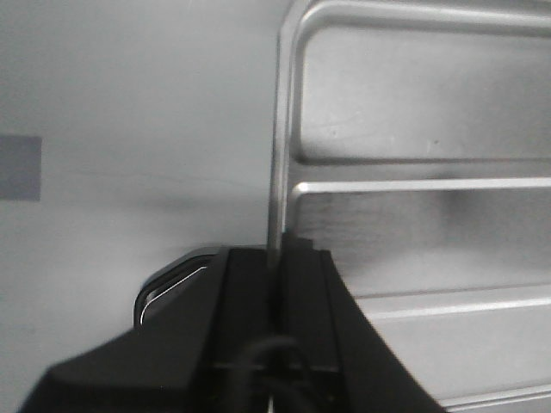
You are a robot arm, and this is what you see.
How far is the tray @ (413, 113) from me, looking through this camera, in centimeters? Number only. 13.4
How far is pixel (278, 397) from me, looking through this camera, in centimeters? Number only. 7.6
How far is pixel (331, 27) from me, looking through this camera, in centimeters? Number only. 13.4
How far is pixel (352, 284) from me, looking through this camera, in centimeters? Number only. 14.7
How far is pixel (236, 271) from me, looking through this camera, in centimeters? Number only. 10.1
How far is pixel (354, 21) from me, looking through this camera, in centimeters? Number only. 13.4
